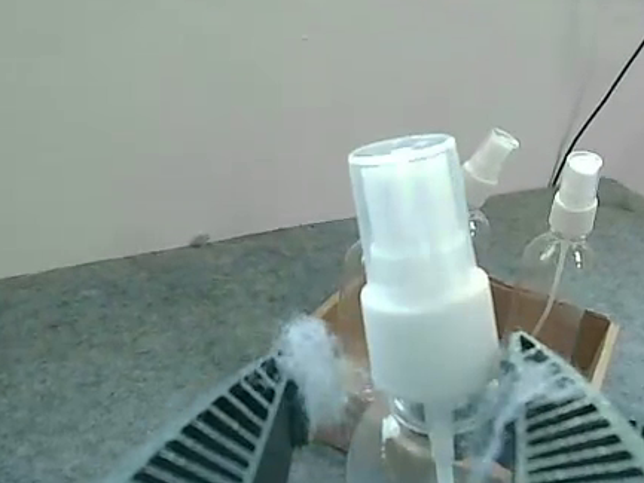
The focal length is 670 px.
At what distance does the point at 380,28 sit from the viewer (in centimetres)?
51.5

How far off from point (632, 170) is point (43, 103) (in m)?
0.620

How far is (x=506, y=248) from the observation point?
0.559 metres

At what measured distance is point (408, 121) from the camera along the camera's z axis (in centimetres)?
56.7

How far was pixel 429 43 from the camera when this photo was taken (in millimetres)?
543

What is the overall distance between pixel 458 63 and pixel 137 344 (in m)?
0.348

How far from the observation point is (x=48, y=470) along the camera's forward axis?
1.049ft

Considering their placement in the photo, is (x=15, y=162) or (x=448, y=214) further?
(x=15, y=162)

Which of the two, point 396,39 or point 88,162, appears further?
point 396,39

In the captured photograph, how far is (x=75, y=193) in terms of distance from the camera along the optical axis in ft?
1.503

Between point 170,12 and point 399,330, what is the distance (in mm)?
379

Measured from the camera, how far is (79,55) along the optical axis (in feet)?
1.382

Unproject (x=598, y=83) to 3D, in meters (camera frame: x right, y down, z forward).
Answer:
(0.275, -0.157, 0.663)

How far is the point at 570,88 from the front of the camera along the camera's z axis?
64.7 cm

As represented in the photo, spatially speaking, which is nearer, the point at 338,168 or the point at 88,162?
the point at 88,162

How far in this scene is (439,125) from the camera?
0.586 m

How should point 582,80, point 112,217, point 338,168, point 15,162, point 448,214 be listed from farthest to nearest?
point 582,80, point 338,168, point 112,217, point 15,162, point 448,214

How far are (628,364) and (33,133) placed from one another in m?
0.406

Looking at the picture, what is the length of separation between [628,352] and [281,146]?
28.8cm

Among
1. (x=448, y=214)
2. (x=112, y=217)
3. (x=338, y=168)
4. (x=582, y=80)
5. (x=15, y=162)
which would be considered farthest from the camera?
(x=582, y=80)

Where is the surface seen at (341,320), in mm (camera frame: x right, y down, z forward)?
(11, 47, 396)

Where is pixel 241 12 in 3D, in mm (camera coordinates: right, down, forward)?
(-54, -154, 457)

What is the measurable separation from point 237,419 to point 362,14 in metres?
0.444
